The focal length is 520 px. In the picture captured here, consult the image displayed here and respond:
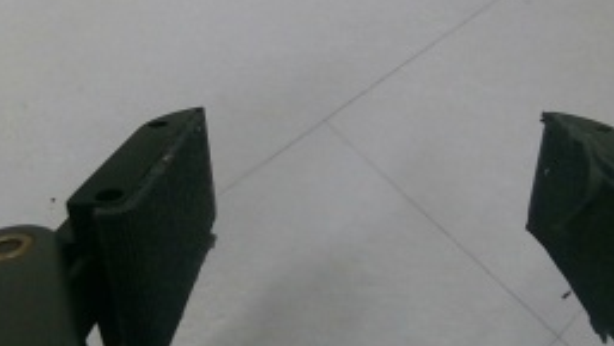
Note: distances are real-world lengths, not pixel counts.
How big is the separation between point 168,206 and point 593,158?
0.074 m

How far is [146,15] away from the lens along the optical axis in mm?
197

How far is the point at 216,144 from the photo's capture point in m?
0.166

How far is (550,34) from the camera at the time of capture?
7.26 inches

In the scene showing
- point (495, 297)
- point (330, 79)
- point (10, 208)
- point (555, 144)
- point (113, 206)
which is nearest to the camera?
point (113, 206)

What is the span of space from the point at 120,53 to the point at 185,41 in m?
0.023

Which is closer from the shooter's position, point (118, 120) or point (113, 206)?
point (113, 206)

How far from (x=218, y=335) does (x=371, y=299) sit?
0.136ft

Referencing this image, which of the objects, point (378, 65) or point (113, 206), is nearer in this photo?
point (113, 206)

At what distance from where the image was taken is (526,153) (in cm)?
15.9

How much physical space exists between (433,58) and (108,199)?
13.3cm

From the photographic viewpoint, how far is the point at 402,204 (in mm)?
153

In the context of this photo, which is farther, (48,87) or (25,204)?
(48,87)

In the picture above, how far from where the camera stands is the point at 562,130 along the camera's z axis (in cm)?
9.8

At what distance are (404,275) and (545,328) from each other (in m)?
0.039

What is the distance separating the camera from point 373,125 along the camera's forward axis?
16.8cm

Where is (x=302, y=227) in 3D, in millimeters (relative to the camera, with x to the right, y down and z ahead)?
(-1, 16, 150)

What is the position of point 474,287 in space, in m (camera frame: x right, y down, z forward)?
(0.046, 0.031, 0.138)

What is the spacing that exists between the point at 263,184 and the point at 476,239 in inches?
2.55

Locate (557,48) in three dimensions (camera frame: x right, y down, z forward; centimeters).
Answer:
(8.9, -4.4, 18.1)

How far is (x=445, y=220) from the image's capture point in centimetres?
14.9

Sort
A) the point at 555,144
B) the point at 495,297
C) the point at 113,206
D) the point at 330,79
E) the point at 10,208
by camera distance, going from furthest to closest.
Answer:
the point at 330,79 > the point at 10,208 > the point at 495,297 > the point at 555,144 > the point at 113,206

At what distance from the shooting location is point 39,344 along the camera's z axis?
58 millimetres
